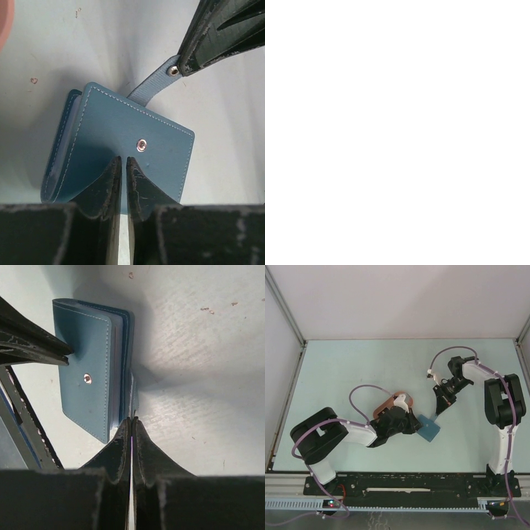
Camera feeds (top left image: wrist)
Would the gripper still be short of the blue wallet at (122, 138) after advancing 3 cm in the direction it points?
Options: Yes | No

No

